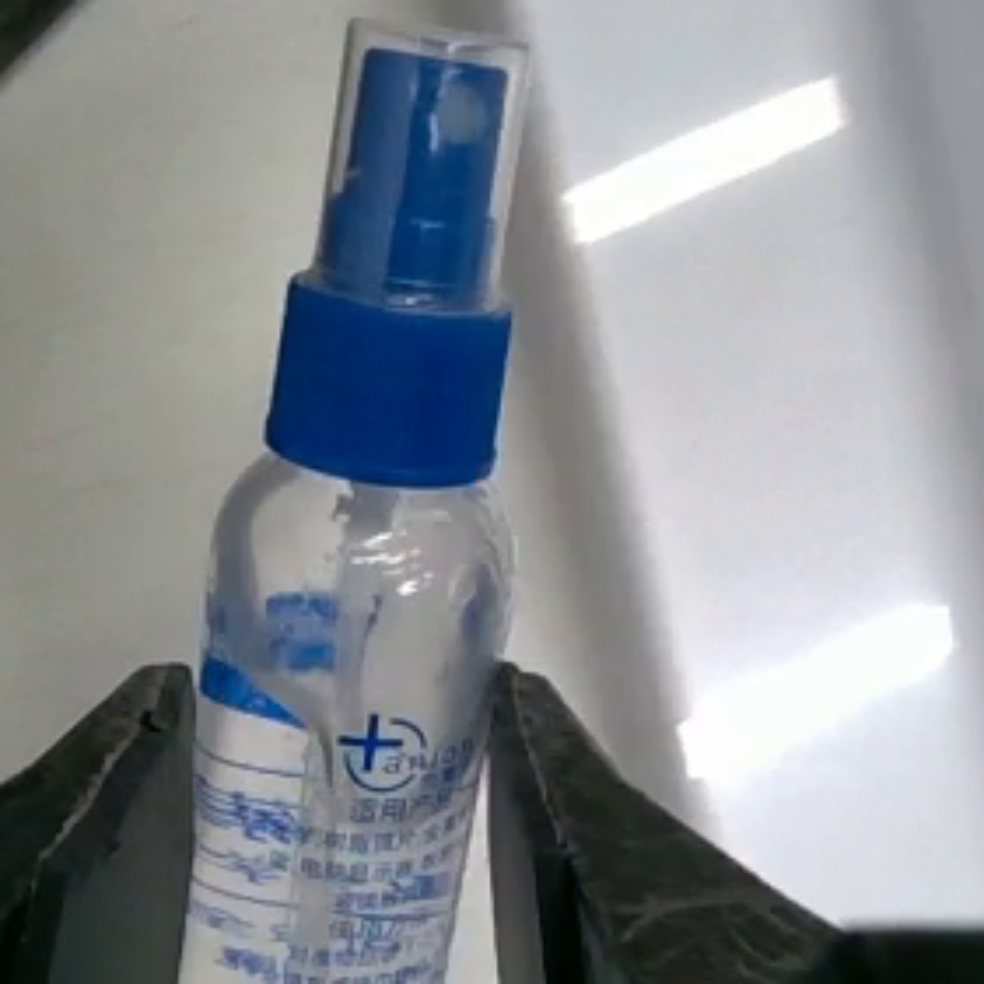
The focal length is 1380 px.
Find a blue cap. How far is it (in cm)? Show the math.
Pixel: (393, 334)
Opposite edges: (374, 483), (438, 35)
Size in the image = √((438 - 374)² + (483 - 35)²) = 453 px
Physical size ≈ 4.0 cm
Distance from the camera = focal length · physical size / size in the image = 1380 · 4.0 / 453 = 12.2 cm
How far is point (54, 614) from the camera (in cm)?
25.6
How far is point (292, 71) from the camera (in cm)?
25.7
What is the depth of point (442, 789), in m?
0.136
